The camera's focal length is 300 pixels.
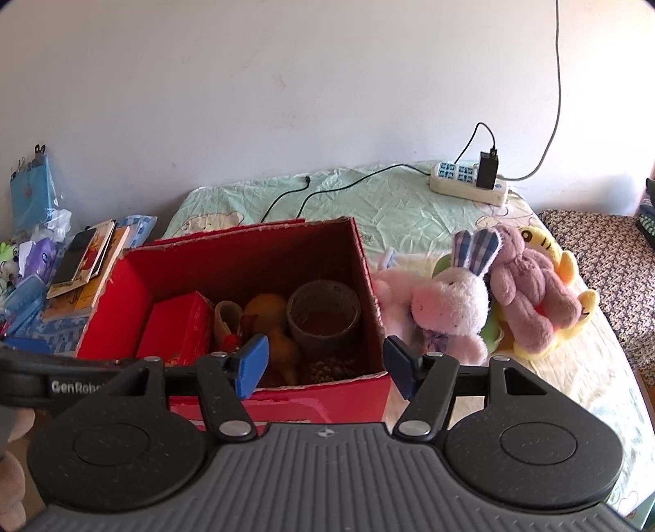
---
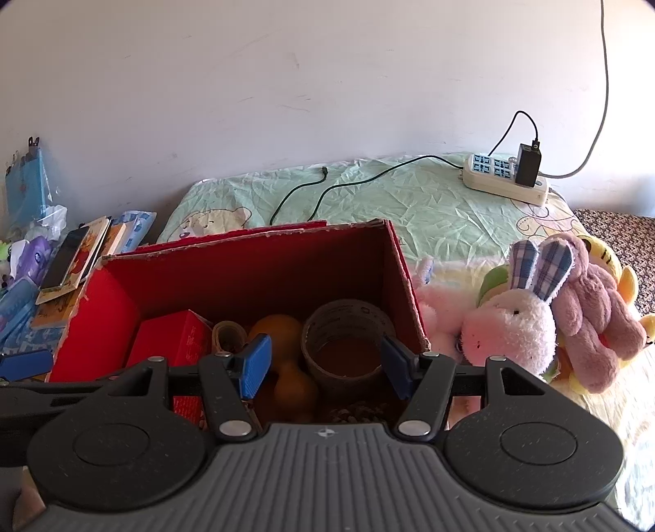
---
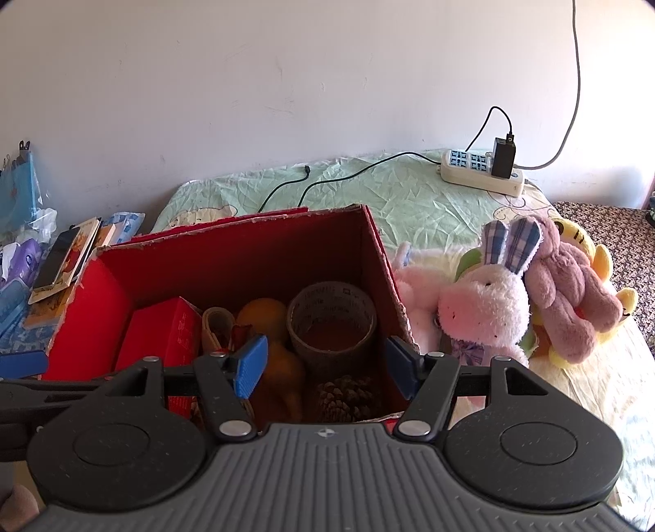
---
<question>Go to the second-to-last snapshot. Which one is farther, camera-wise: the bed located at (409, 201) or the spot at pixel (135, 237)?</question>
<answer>The spot at pixel (135, 237).</answer>
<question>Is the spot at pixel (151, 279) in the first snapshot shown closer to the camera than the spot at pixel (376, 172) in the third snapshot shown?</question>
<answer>Yes.</answer>
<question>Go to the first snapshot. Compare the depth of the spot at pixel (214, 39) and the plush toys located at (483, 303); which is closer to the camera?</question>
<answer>The plush toys located at (483, 303).</answer>
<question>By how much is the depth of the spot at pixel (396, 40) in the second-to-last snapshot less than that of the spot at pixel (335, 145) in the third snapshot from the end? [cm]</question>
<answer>20.1 centimetres.</answer>
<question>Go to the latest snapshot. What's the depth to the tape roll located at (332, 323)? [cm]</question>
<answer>30.2 centimetres.</answer>
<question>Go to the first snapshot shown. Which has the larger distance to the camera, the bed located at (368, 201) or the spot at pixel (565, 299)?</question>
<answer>The bed located at (368, 201).</answer>
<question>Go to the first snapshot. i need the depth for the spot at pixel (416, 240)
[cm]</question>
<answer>43.9 centimetres.</answer>
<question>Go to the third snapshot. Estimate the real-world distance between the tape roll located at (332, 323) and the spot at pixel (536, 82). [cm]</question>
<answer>62.0 centimetres.</answer>
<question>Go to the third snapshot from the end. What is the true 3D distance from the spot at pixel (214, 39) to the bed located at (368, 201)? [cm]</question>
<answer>43.2 centimetres.</answer>
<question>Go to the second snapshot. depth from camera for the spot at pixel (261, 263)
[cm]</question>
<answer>24.9 centimetres.</answer>
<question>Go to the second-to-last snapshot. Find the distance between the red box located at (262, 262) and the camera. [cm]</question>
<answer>24.8 centimetres.</answer>
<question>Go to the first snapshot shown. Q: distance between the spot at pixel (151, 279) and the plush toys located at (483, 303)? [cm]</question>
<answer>36.8 centimetres.</answer>
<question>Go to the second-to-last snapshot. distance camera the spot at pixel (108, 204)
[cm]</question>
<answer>59.8 centimetres.</answer>
